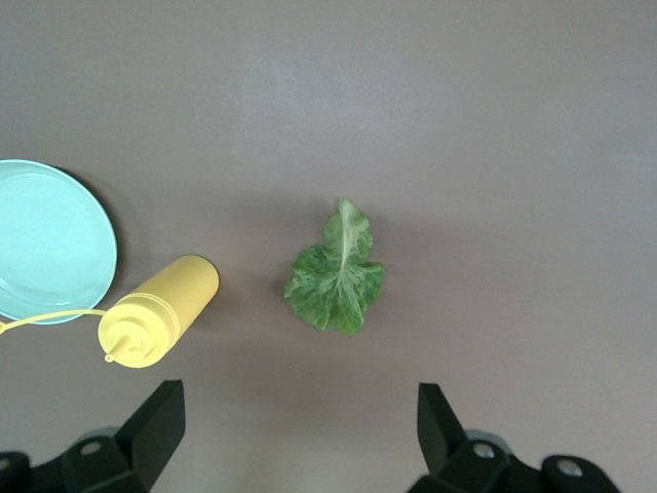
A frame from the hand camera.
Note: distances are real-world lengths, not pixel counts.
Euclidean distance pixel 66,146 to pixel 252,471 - 49.8 centimetres
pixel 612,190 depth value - 48.2 centimetres
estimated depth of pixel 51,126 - 45.7 centimetres
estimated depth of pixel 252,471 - 57.2 centimetres
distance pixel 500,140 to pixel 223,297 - 39.0 centimetres
